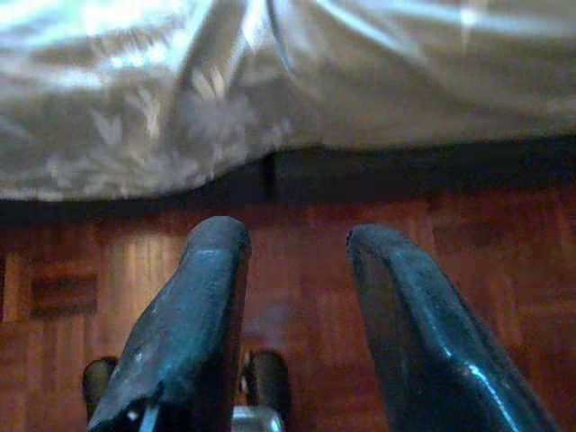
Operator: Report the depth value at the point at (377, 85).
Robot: Somewhere near 33.5 cm.
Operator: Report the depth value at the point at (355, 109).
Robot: Somewhere near 36.3 cm.
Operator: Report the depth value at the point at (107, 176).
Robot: Somewhere near 41.2 cm.
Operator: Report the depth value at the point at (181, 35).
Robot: Somewhere near 28.0 cm.
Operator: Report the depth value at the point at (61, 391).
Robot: Somewhere near 64.6 cm.
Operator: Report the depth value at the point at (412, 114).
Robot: Somewhere near 37.8 cm.
